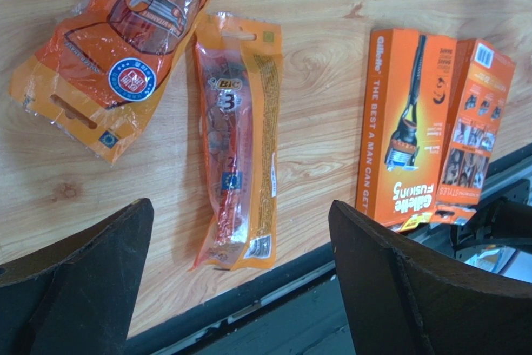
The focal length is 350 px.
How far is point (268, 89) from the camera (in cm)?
24.3
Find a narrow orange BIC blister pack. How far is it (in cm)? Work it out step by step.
Pixel: (238, 43)
Endpoints: (236, 268), (239, 18)
Size in the image = sqrt((239 - 236)**2 + (268 - 18)**2) = 250 px
True size ~ 17.8 cm
Distance from the camera = focal length * true size / size in the image = 350 * 17.8 / 250 = 24.9 cm
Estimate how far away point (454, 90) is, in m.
0.370
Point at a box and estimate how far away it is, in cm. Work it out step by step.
Pixel: (483, 70)
Endpoints: (466, 204), (487, 42)
Size in the image = sqrt((487 - 466)**2 + (204 - 42)**2) = 163 px
True size ~ 18.2 cm
Distance from the camera = focal length * true size / size in the image = 350 * 18.2 / 163 = 39.1 cm
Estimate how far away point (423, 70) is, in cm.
32.4
